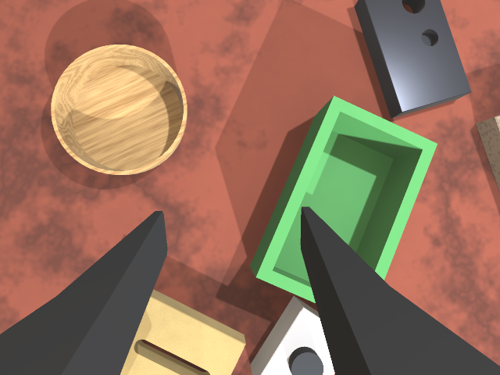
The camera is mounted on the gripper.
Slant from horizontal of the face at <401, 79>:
0 deg
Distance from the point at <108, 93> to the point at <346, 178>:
198 mm
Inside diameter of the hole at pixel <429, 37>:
14 mm
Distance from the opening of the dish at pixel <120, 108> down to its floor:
24 mm
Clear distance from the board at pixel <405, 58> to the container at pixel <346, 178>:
25 mm
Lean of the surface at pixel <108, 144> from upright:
90 deg
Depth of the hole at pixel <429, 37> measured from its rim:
7 mm
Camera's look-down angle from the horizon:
84 deg
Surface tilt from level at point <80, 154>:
81 deg
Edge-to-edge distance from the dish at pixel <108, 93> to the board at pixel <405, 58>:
157 mm
